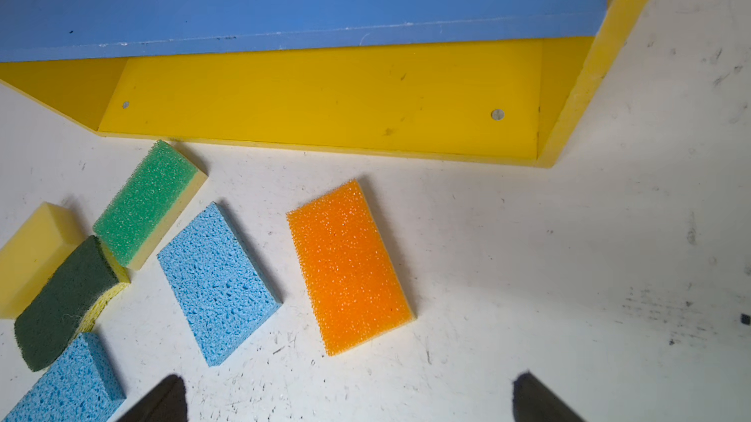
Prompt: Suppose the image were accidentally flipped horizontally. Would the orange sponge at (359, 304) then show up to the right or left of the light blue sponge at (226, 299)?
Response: left

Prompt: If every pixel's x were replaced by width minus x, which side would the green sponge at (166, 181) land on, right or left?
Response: right

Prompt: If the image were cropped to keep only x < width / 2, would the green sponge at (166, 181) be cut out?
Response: no

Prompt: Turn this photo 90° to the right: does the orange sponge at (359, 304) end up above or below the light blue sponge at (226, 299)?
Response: below

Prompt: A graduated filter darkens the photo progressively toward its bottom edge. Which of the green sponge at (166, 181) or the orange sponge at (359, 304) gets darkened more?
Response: the orange sponge

